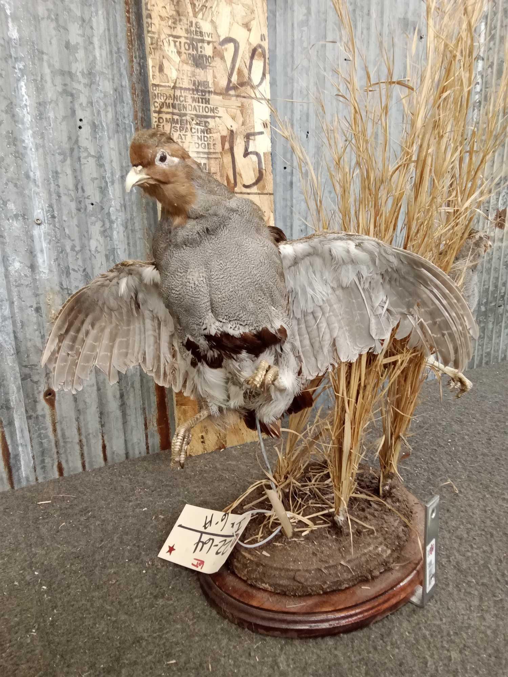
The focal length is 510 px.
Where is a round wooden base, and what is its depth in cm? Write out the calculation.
Location: (323, 604)
Endpoints: (222, 614), (421, 578)
Size in the image = sqrt((421 - 222)^2 + (614 - 578)^2) = 202 px
Actual size ≈ 17.5 cm
Distance = focal length * actual size / size in the image = 510 * 17.5 / 202 = 44.2 cm
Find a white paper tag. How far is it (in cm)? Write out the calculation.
Location: (203, 538)
Endpoints: (159, 556), (250, 518)
Size in the image = sqrt((250 - 159)^2 + (556 - 518)^2) = 99 px
Actual size ≈ 9.7 cm
Distance = focal length * actual size / size in the image = 510 * 9.7 / 99 = 50.0 cm
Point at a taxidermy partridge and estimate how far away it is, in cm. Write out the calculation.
Location: (245, 302)
Endpoints: (72, 296), (472, 316)
Size in the image = sqrt((472 - 72)^2 + (316 - 296)^2) = 400 px
Actual size ≈ 34.3 cm
Distance = focal length * actual size / size in the image = 510 * 34.3 / 400 = 43.7 cm
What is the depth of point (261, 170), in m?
0.702
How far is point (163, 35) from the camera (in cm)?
61.4
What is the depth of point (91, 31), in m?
0.621
